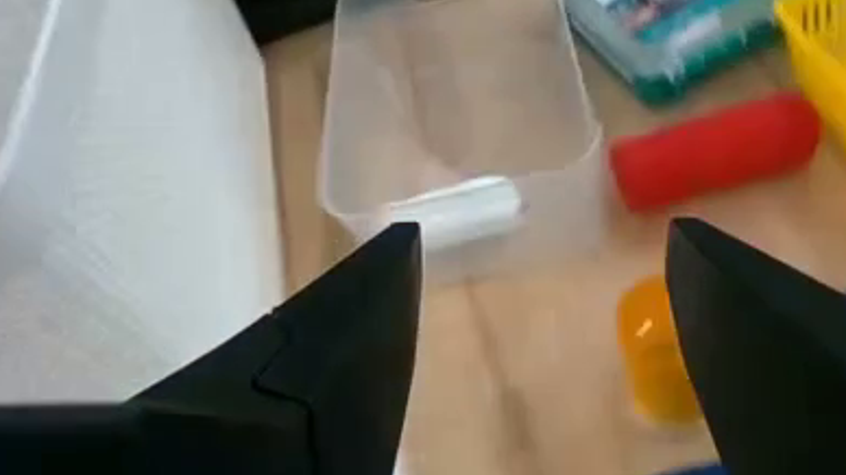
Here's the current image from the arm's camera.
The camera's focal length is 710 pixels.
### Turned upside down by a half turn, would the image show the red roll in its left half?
Yes

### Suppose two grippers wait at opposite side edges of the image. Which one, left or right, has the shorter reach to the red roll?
Right

